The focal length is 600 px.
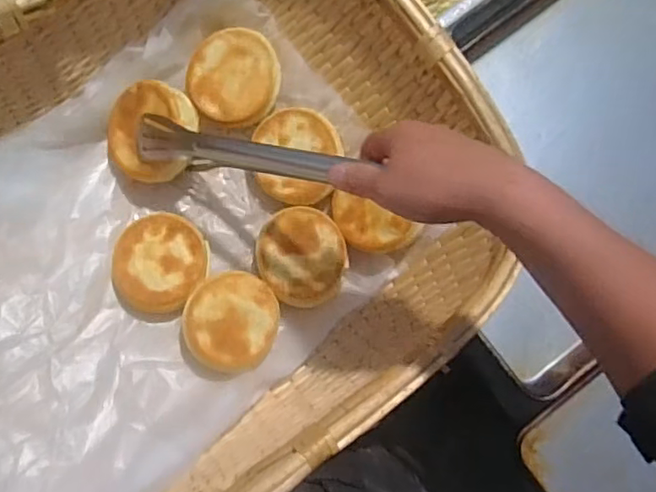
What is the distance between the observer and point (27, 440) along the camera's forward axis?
0.561 meters

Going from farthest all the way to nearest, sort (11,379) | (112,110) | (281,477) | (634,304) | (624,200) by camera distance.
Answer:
(624,200) > (112,110) > (11,379) > (281,477) > (634,304)

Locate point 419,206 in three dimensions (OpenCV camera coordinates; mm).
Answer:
(61, -27, 408)

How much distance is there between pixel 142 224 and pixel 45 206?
10.2cm

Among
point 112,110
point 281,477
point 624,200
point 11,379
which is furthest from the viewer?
point 624,200

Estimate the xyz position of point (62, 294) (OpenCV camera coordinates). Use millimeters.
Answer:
(-279, 51, 612)

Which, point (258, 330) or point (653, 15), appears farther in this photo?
point (653, 15)

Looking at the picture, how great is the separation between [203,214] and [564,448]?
0.519 m

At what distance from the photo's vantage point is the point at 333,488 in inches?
18.56

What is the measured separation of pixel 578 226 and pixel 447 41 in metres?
0.282

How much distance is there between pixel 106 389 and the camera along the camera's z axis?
0.602 m

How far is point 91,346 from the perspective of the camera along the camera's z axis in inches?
24.10

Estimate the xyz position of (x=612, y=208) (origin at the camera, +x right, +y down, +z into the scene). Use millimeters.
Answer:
(379, -50, 819)

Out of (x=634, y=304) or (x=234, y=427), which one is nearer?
(x=634, y=304)

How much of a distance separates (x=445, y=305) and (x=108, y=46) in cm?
43.5

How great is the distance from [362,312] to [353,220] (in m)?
0.105

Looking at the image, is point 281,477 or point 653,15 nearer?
point 281,477

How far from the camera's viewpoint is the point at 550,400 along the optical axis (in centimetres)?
73.3

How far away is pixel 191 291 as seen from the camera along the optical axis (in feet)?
2.012

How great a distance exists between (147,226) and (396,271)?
0.275 metres

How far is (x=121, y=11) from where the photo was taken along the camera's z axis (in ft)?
1.921

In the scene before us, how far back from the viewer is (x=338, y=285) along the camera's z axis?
644 mm

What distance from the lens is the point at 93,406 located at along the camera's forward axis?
592mm
